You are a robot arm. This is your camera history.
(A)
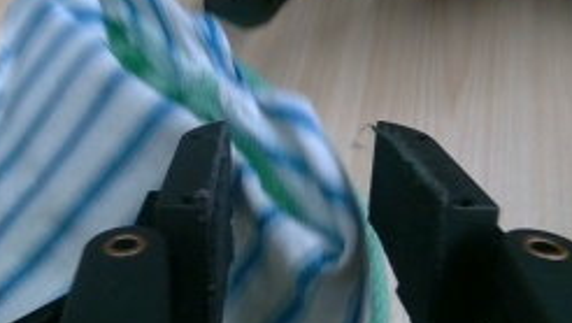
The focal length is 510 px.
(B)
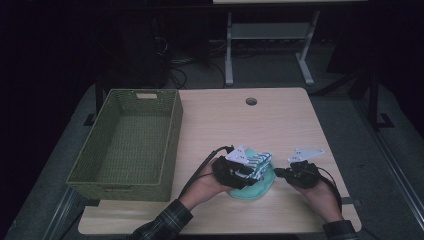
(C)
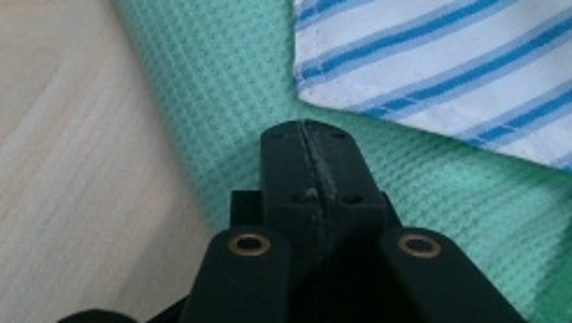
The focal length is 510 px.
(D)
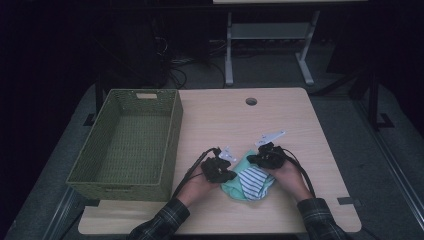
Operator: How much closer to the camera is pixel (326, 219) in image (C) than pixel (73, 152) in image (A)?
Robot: 1.3 inches
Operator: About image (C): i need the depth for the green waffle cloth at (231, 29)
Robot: 3.9 inches
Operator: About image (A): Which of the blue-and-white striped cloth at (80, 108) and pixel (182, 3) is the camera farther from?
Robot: Pixel (182, 3)
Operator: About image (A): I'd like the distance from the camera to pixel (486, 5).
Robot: 10.1 inches
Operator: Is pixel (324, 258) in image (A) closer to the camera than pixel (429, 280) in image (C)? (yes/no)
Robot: No
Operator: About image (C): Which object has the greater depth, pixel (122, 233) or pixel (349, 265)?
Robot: Pixel (122, 233)
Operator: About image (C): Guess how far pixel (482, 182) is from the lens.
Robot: 3.9 inches
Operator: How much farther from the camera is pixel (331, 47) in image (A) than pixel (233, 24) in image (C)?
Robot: 5.1 inches
